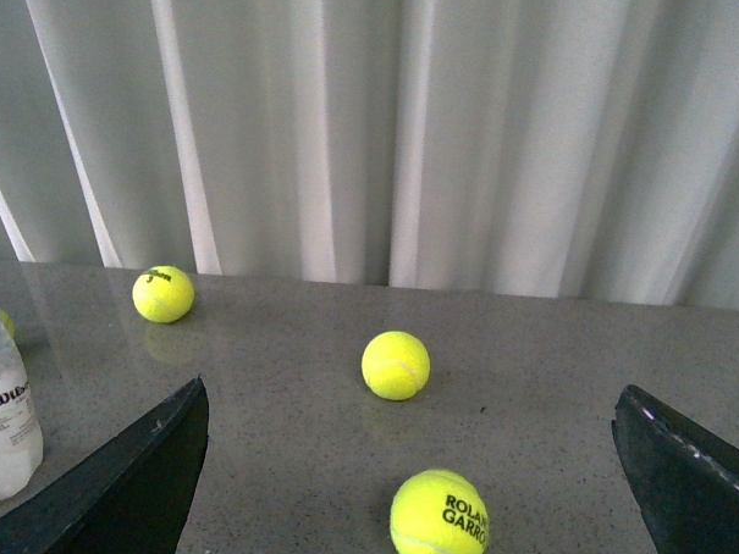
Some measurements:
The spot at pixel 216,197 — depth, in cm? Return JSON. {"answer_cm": 62.8}
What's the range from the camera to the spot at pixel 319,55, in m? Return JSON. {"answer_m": 0.522}
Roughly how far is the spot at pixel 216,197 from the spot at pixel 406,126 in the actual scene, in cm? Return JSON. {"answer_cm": 25.8}
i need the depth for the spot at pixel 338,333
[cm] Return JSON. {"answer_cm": 57.8}
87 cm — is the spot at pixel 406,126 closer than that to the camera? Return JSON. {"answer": true}
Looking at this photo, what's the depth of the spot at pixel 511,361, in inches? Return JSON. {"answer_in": 21.3}
